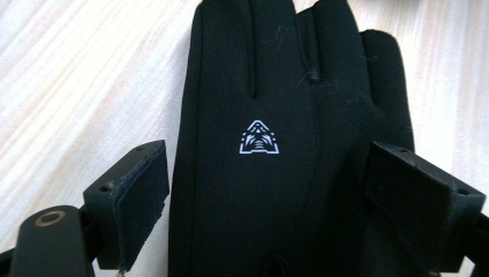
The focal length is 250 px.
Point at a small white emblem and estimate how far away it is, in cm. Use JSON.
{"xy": [258, 141], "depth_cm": 10.3}
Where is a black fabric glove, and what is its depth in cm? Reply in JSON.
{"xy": [294, 95], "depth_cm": 11.5}
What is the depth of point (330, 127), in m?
0.109
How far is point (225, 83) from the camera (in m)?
0.113
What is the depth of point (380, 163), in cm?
8.8
